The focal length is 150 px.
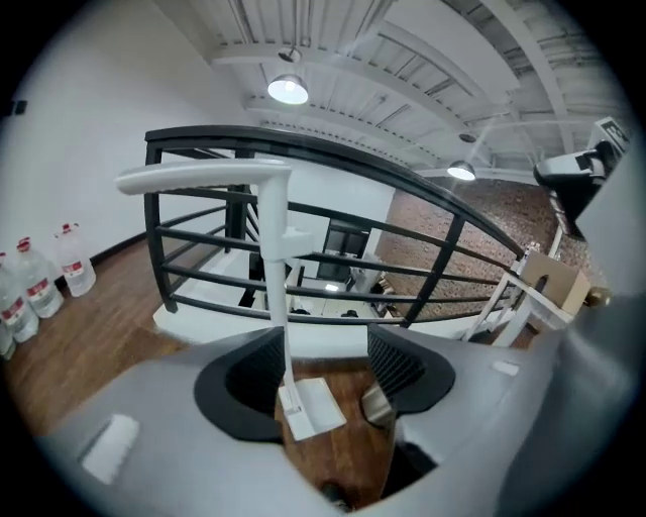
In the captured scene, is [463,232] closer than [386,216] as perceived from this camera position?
Yes

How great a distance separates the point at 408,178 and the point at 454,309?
4.019 meters

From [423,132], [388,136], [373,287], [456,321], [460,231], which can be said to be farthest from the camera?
[373,287]

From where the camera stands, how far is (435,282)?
755 mm

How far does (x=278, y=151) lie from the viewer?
1.420 ft

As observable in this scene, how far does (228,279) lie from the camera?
0.592 metres

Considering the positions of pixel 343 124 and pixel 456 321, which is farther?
pixel 343 124

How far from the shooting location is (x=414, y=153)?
3668 millimetres

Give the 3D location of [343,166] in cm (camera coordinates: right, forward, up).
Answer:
(6.8, 47.7, 30.2)

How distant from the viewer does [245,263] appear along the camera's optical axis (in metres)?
1.694

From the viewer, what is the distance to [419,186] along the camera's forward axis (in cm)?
52.6

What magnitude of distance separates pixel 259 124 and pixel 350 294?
582.0 centimetres

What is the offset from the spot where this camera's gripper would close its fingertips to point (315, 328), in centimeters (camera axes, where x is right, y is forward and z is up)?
(-6.2, 80.5, -42.2)

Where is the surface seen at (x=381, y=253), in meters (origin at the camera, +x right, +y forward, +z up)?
(2.483, 6.393, 0.013)

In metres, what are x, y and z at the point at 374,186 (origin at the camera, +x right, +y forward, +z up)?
(2.047, 5.654, 2.729)

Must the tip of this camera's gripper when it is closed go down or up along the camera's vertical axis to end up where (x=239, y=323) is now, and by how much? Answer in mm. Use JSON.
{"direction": "down", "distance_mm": 319}

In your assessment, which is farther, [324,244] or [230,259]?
[324,244]

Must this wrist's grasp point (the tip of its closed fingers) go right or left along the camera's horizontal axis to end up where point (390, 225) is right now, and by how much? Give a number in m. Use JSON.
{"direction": "right", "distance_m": 0.266}

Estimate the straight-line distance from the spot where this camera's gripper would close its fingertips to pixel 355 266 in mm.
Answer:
554

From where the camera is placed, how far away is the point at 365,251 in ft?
22.826

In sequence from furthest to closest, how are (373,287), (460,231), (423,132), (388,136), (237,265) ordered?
(373,287) → (388,136) → (423,132) → (237,265) → (460,231)

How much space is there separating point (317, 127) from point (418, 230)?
15.540 feet

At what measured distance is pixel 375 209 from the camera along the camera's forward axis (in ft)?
20.041

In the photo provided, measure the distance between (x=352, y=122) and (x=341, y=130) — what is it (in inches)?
42.71

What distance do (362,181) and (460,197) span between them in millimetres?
3480

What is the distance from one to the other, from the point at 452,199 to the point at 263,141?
0.812 m

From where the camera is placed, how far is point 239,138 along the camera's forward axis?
389mm
